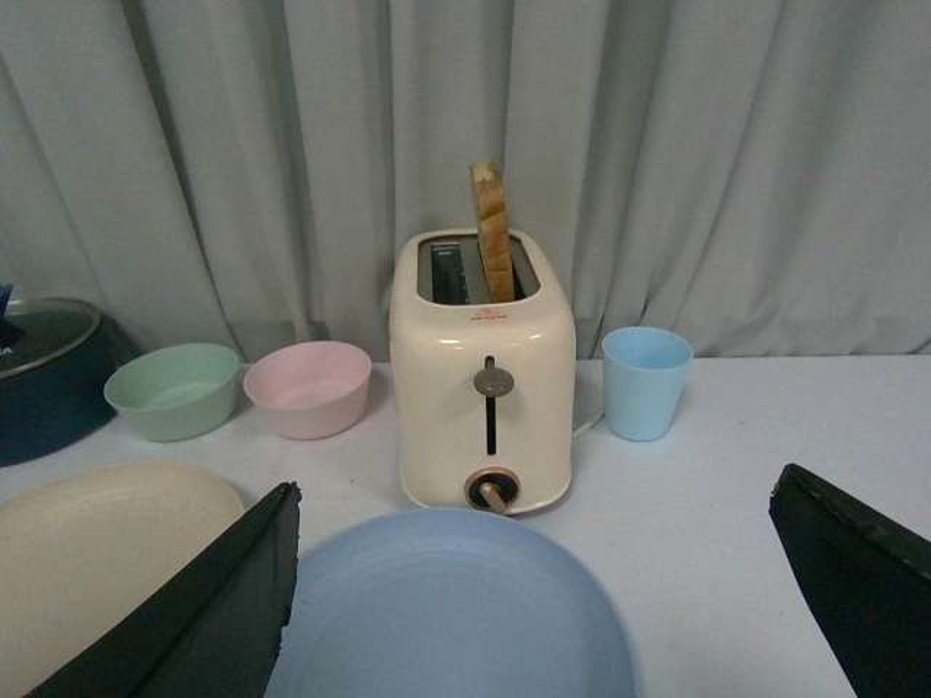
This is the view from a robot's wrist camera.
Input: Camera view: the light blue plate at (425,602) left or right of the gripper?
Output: left
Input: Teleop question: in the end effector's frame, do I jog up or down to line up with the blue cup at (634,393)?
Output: down
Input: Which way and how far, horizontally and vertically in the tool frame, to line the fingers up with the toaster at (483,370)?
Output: right: 0.2 cm, then down: 11.6 cm
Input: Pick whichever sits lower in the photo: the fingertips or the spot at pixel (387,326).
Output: the fingertips
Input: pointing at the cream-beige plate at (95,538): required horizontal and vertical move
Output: left: 28.2 cm, then down: 25.9 cm
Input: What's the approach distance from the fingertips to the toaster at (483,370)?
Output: 22.9 cm
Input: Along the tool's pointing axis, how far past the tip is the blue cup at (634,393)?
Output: 32.9 cm
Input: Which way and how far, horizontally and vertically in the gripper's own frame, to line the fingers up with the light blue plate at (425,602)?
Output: left: 3.5 cm, then down: 25.2 cm
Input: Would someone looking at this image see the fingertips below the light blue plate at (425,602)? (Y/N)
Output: N
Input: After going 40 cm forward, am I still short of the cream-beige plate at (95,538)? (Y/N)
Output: N
